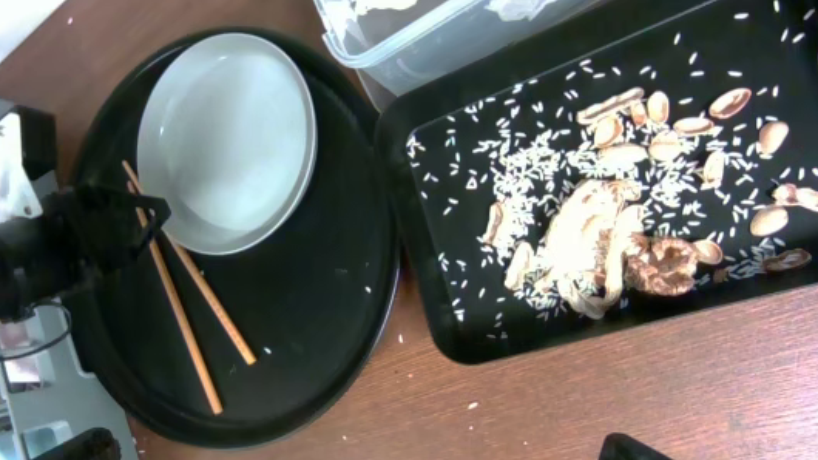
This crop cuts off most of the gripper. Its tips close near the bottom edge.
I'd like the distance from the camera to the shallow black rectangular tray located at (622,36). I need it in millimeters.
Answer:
That's 320 mm.
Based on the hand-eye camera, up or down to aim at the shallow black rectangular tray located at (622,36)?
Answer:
It has to go up to point at the shallow black rectangular tray located at (622,36).
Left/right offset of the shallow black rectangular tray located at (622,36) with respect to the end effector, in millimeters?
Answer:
About 171 mm right.
